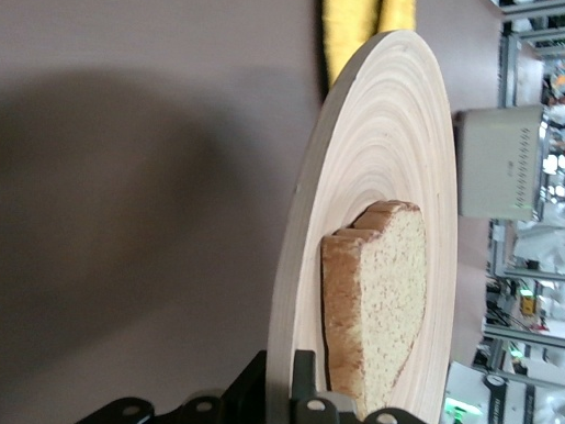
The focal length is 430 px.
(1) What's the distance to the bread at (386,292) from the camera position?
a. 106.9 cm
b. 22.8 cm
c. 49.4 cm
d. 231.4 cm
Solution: b. 22.8 cm
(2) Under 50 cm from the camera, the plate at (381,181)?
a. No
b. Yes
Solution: b. Yes
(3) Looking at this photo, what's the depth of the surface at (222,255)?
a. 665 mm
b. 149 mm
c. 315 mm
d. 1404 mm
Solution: c. 315 mm
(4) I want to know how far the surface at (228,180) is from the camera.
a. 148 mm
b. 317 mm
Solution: b. 317 mm
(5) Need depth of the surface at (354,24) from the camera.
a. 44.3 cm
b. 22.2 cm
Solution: a. 44.3 cm
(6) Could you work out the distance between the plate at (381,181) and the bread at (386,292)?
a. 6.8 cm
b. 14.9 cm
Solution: a. 6.8 cm
